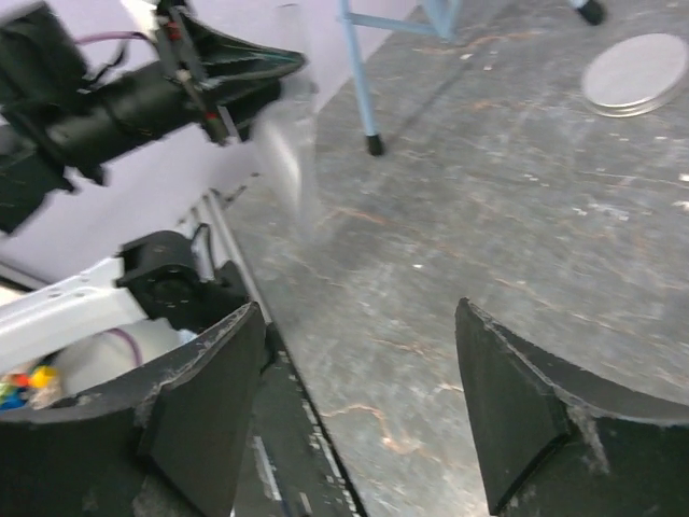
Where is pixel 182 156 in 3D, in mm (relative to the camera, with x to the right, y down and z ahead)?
(-261, -165, 764)

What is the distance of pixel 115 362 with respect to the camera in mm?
714

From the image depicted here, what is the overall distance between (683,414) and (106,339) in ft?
2.756

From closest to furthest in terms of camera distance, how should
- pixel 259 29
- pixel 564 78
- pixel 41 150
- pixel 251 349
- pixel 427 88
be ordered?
pixel 251 349 < pixel 41 150 < pixel 564 78 < pixel 427 88 < pixel 259 29

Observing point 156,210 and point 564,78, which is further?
point 156,210

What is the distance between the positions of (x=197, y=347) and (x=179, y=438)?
0.082 ft

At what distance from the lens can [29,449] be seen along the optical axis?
4.8 centimetres

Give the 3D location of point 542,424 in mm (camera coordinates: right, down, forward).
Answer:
(33, 28, 77)

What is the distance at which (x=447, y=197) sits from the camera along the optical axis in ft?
1.531

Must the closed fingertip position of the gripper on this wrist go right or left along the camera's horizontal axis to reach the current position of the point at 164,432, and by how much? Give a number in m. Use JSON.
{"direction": "left", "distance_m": 0.034}

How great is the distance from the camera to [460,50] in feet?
1.882

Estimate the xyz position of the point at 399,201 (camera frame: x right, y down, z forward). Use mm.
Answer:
(61, -62, 507)

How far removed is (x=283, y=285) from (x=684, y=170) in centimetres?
40.7

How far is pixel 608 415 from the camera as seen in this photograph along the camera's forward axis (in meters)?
0.060

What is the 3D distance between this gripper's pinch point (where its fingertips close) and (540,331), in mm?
244

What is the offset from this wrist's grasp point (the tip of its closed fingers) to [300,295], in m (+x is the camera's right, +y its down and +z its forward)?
(-0.053, 0.025, 0.381)

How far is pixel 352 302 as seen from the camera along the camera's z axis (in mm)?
476

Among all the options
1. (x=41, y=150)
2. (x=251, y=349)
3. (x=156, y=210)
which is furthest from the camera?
(x=156, y=210)

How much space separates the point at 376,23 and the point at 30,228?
59.4cm

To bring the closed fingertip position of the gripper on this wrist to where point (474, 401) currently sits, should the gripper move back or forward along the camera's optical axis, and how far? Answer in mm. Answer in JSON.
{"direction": "back", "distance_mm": 27}

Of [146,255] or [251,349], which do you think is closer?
[251,349]

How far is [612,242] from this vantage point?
0.342 metres

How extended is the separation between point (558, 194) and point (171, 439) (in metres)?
0.386

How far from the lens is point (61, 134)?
364mm

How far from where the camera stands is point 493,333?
0.357 feet

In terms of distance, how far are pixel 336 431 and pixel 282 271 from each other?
22.2 cm

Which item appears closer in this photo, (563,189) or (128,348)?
(563,189)
